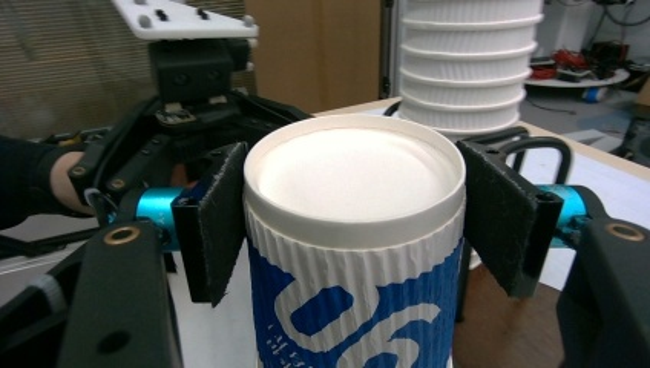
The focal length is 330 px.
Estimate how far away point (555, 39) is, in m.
2.551
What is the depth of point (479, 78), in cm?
18.6
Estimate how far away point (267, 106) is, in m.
0.221
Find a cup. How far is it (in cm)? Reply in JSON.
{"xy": [356, 253], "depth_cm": 7.3}
